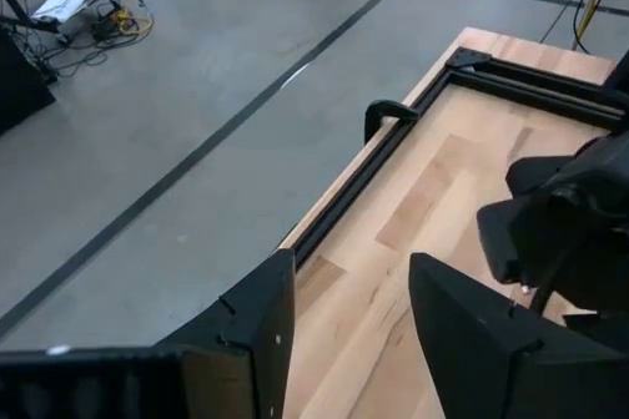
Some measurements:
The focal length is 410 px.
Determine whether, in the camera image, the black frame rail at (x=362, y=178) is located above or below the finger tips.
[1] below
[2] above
[2] above
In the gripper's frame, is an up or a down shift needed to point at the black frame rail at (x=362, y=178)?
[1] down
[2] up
[1] down
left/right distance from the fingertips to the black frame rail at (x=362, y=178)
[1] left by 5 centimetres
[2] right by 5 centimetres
[2] right by 5 centimetres
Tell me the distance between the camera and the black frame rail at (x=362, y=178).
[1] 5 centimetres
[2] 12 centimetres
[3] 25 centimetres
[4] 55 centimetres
[4] 55 centimetres
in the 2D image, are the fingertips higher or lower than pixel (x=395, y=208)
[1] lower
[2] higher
[1] lower
